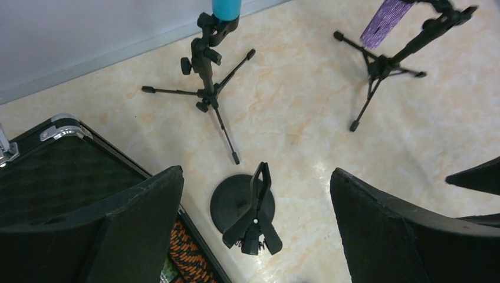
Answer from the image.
the purple microphone near 377,26 left-right relation to gripper ... right
the round-based stand near 232,197 side relative to gripper (left/right) ... left
